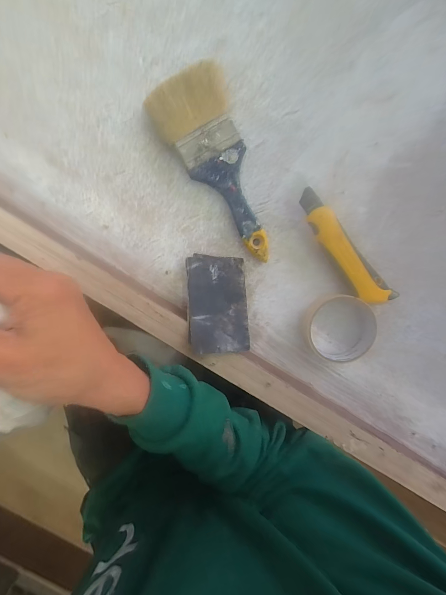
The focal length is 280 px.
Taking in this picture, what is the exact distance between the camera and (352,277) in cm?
33.8

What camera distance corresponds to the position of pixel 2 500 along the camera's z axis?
2.483 feet

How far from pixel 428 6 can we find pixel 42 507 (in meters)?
1.273

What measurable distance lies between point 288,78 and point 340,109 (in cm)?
7.1

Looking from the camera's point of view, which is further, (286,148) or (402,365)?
(402,365)

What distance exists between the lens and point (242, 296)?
0.333 meters

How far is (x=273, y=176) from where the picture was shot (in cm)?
33.4

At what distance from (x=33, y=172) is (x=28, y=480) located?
0.847 meters

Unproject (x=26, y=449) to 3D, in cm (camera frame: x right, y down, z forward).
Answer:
(-53.7, 41.4, 75.4)

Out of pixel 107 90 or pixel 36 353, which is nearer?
pixel 36 353

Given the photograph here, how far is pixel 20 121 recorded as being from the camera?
1.067 feet

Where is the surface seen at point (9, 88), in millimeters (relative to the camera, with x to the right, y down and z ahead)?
(-248, -242, 320)

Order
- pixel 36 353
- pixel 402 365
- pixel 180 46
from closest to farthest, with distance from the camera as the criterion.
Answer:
pixel 36 353 < pixel 180 46 < pixel 402 365

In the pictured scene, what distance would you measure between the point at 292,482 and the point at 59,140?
17.99 inches

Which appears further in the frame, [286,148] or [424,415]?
[424,415]

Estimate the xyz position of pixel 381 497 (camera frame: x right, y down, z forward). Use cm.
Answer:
(14.8, 18.7, 25.8)

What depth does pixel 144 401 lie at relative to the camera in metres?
0.206

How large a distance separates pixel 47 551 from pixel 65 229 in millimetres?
933

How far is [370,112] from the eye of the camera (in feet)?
1.061

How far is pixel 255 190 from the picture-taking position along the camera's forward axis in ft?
1.101

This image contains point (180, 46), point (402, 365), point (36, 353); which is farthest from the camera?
point (402, 365)

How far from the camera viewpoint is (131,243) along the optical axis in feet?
1.138

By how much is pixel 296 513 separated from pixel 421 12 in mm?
542
